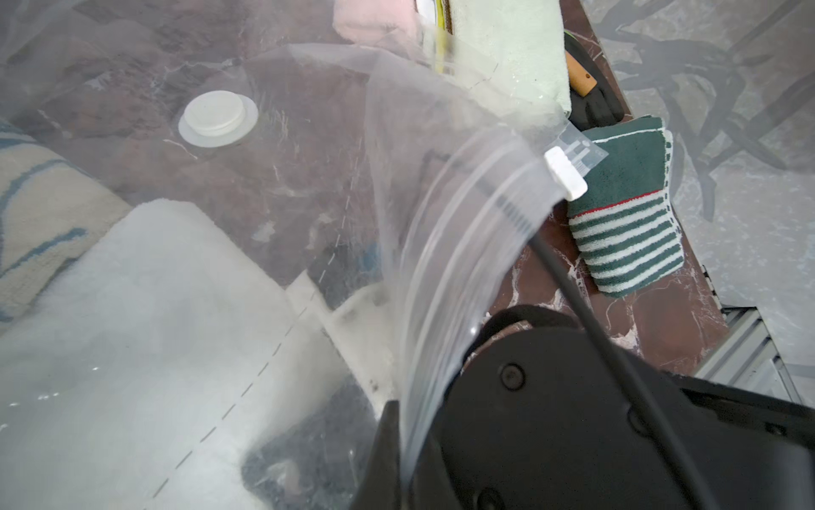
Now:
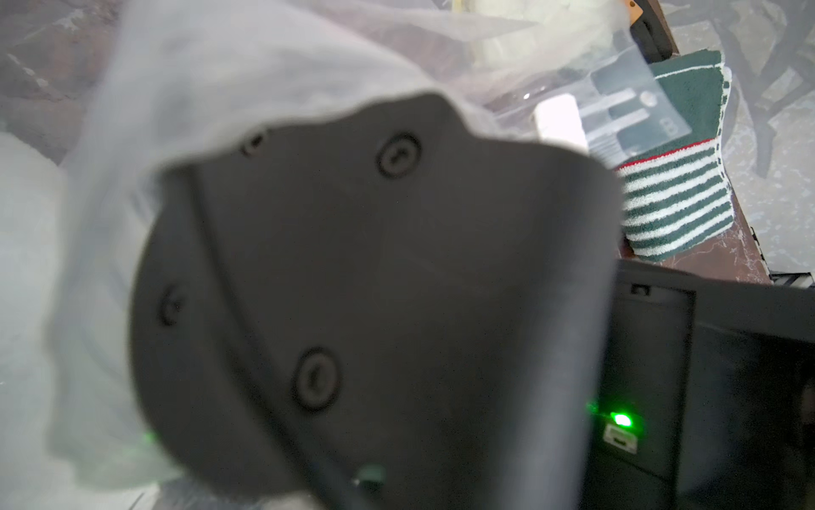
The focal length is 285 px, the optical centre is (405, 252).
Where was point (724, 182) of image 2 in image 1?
[674, 227]
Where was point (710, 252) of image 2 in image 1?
[667, 288]
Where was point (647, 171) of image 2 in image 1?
[605, 217]
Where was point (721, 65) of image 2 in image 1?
[663, 129]
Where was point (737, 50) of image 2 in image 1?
[679, 114]
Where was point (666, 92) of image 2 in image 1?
[617, 151]
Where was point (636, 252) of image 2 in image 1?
[599, 289]
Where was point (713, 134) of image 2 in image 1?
[661, 186]
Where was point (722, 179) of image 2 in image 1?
[672, 224]
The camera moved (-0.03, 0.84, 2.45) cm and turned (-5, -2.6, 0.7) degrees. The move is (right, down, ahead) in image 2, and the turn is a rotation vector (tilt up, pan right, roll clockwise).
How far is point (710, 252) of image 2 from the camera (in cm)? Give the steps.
In image 1: (667, 288)
Lens distortion: small
Without the rotation = (667, 288) rotated by (5, 2.6, -0.7) degrees = (690, 261)
Shift in x = 690 − 710 = -20 px
Pixels from centre = 690 − 405 = 285 px
Depth = (focal length × move right − pixels from centre × move ahead) ÷ shift = (285 × (-0.03) − 285 × 2.45) ÷ (-20) = (-8.55 − 698.25) ÷ (-20) = -706.8 ÷ (-20) = 35.3 cm
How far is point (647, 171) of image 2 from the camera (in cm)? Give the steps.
In image 1: (605, 217)
Lens distortion: small
Without the rotation = (605, 217) rotated by (5, 2.6, -0.7) degrees = (628, 187)
Shift in x = 628 − 647 = -19 px
Pixels from centre = 628 − 405 = 223 px
Depth = (focal length × move right − pixels from centre × move ahead) ÷ shift = (285 × (-0.03) − 223 × 2.45) ÷ (-19) = (-8.55 − 546.35) ÷ (-19) = -554.9 ÷ (-19) = 29.2 cm
